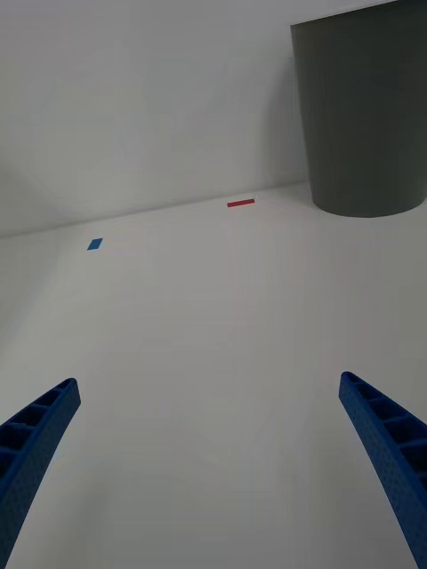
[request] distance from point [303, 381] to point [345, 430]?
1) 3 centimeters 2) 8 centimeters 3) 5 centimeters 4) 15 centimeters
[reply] 3) 5 centimeters
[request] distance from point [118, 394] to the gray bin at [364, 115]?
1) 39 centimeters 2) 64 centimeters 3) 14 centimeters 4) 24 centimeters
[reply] 1) 39 centimeters
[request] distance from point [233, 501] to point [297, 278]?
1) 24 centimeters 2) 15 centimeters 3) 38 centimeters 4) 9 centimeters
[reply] 1) 24 centimeters
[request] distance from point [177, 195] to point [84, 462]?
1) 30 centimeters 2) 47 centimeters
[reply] 2) 47 centimeters
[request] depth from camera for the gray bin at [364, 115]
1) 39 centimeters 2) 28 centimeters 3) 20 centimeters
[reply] 1) 39 centimeters
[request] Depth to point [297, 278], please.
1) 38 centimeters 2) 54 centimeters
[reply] 1) 38 centimeters
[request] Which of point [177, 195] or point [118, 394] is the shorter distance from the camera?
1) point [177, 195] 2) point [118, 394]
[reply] 2) point [118, 394]
